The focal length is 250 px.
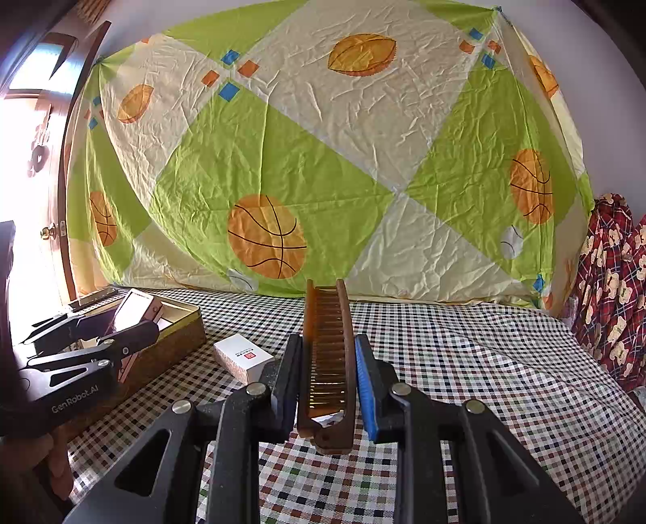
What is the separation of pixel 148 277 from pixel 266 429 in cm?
62.6

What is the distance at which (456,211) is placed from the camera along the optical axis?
390 millimetres

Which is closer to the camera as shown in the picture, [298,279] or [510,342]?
[510,342]

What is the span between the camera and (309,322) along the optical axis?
12.3 centimetres

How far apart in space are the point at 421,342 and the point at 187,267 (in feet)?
1.630

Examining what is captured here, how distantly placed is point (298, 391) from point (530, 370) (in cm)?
31.3

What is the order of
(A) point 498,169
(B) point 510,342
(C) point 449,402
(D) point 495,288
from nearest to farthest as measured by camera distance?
1. (C) point 449,402
2. (B) point 510,342
3. (A) point 498,169
4. (D) point 495,288

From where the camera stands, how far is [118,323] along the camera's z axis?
0.146 meters

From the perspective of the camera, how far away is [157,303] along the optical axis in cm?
15.9

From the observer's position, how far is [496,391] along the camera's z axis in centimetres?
21.0

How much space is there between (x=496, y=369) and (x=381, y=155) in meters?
0.375

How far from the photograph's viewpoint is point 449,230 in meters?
0.401

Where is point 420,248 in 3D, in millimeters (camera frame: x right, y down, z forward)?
(168, -51, 417)

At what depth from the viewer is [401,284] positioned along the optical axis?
44.2cm

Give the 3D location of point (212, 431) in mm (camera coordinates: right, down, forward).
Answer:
(-35, 48, 61)

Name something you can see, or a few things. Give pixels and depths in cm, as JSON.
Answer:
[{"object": "gold box", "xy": [182, 335], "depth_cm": 27.8}, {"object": "brown folding comb", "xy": [329, 355], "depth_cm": 11.0}, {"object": "white carton", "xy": [242, 357], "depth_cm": 25.6}]

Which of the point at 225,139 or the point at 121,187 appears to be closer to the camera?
the point at 225,139

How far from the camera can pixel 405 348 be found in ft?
1.036
